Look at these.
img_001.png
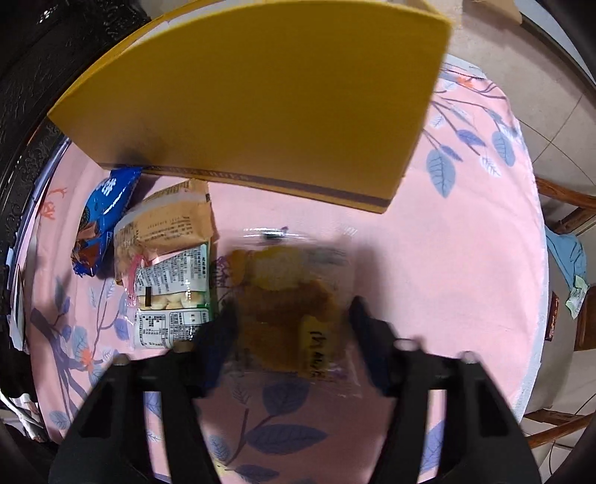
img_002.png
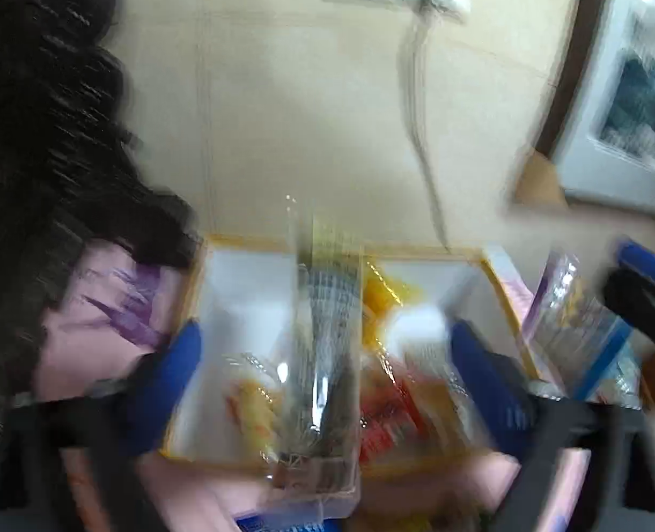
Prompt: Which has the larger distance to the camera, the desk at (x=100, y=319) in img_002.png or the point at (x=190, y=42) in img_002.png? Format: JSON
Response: {"estimate": "desk at (x=100, y=319) in img_002.png"}

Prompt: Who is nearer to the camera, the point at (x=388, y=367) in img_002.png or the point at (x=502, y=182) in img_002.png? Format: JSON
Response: {"estimate": "point at (x=388, y=367) in img_002.png"}

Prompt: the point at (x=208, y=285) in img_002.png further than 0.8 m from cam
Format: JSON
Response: {"estimate": false}

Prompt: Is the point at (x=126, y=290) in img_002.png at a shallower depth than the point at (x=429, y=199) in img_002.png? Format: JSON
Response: {"estimate": true}

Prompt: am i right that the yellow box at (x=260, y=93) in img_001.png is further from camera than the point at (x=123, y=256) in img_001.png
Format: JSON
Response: {"estimate": false}

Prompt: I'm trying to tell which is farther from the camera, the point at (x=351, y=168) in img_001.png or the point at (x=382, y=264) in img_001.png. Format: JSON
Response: {"estimate": "point at (x=382, y=264) in img_001.png"}

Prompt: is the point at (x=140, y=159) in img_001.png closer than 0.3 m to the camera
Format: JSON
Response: {"estimate": true}

